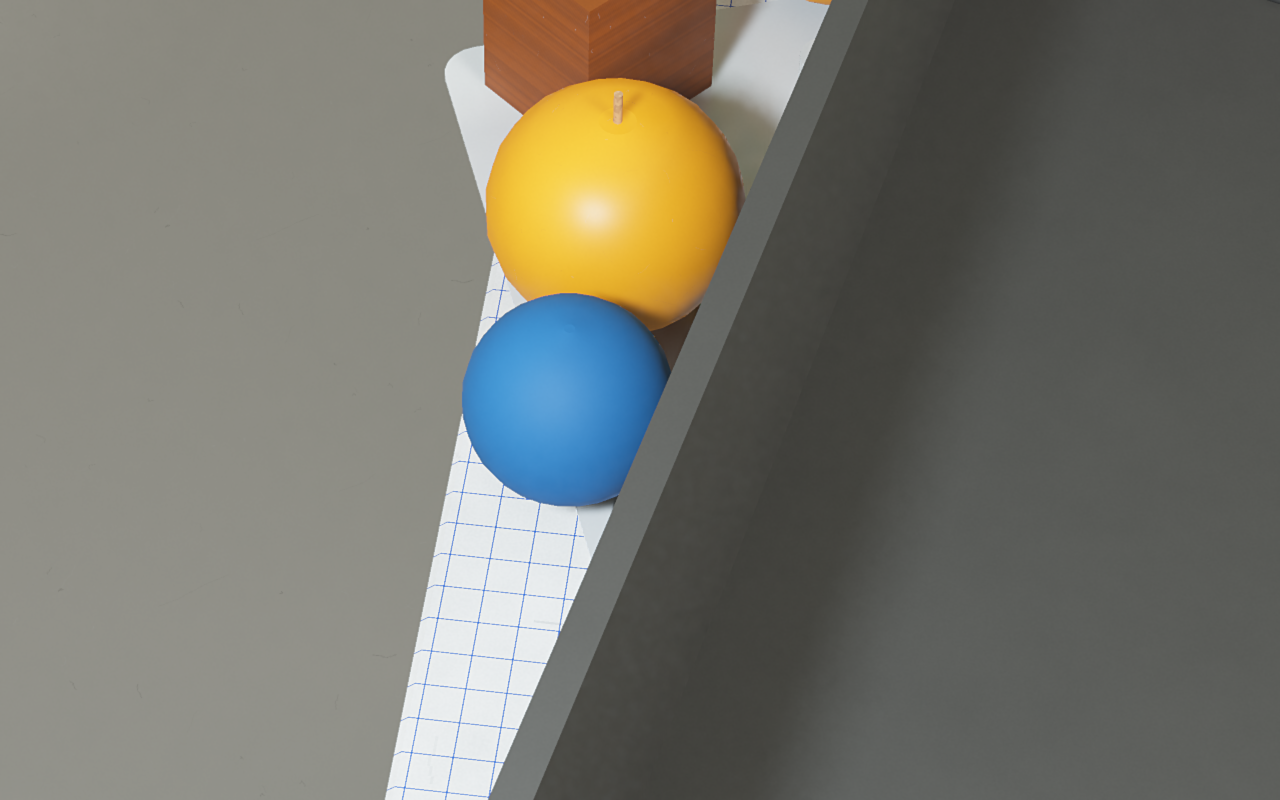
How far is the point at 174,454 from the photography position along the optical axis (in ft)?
6.310

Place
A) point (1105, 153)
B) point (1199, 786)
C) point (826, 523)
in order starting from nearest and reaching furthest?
point (1199, 786), point (826, 523), point (1105, 153)

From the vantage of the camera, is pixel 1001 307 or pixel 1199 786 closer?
pixel 1199 786

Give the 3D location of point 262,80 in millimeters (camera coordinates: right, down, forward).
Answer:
(-254, -215, 2135)

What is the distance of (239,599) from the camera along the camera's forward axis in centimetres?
185.4

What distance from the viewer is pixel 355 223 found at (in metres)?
2.052

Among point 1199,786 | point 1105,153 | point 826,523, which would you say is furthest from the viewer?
point 1105,153

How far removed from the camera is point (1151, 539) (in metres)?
0.860

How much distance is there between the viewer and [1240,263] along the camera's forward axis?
0.928 meters

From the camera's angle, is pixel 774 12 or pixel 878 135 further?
pixel 774 12

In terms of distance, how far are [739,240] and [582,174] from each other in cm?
10.2

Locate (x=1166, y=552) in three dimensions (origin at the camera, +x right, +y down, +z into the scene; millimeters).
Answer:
(142, 41, 858)

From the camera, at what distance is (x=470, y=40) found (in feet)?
7.104

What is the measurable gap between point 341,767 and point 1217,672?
3.309 ft

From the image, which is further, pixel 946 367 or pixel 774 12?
pixel 774 12

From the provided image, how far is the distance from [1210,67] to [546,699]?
1.302 feet

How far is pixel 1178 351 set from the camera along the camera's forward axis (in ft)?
2.969

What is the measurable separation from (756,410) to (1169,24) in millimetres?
250

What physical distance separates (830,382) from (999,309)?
5.7cm

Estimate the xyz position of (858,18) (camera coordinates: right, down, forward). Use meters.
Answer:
(0.056, -0.098, 0.820)

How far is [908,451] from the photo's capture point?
2.882ft

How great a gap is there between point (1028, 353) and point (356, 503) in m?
1.041

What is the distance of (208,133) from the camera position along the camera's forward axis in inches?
82.73
